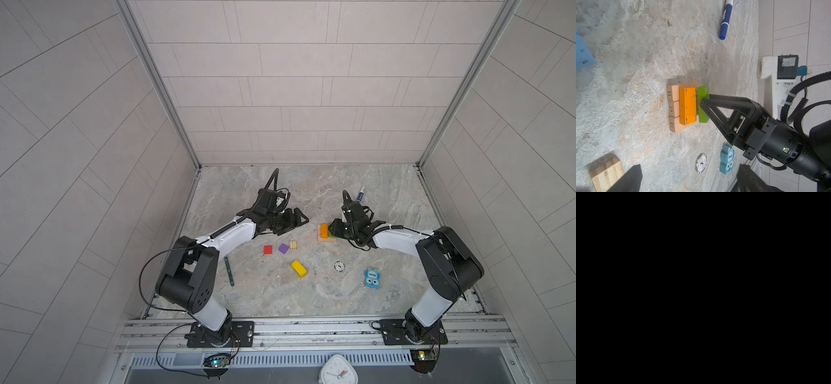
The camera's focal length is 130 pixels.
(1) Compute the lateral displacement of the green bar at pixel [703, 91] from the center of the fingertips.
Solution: Roughly 2.6 centimetres right for the green bar at pixel [703, 91].
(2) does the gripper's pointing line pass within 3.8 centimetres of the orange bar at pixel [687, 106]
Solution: yes
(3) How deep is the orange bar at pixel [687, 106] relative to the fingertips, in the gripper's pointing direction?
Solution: That'd be 12.1 centimetres.
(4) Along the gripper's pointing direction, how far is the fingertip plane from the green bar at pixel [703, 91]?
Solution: 14.5 centimetres.
